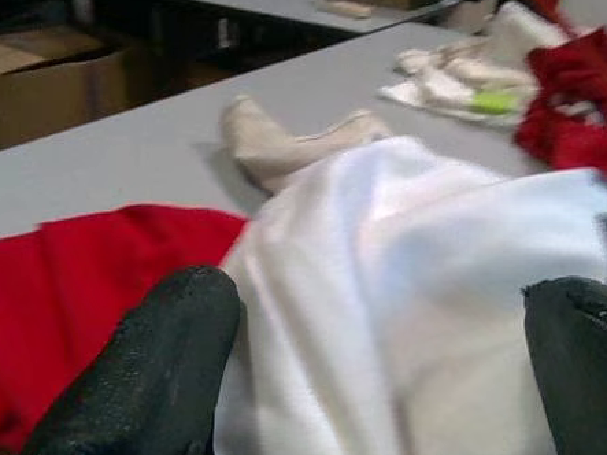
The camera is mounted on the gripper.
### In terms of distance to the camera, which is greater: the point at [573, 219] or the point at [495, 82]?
point at [495, 82]

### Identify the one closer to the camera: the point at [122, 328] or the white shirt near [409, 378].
point at [122, 328]

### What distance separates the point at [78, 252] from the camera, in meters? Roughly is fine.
0.31

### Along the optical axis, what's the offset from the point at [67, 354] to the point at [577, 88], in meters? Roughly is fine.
0.29

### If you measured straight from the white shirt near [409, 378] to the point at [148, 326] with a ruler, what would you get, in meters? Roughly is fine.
0.05

